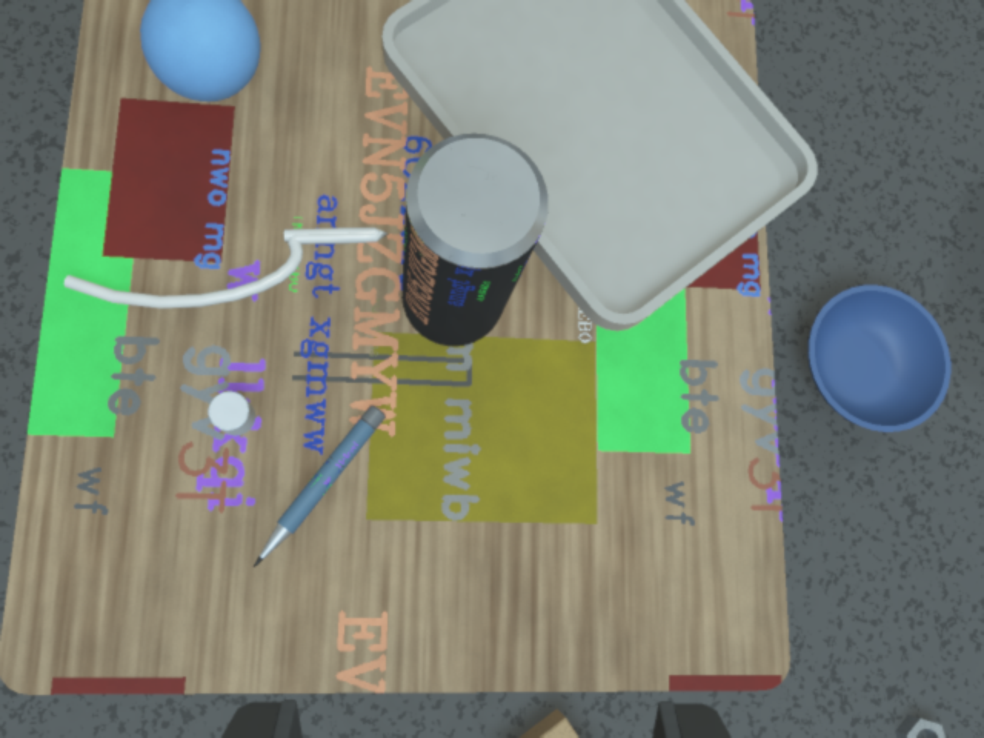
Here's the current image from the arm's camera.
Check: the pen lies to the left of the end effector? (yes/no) yes
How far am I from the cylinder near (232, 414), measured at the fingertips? 29.8cm
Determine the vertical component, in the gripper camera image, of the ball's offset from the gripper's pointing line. up by 2.7cm
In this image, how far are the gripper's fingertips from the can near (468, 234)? 20.8cm
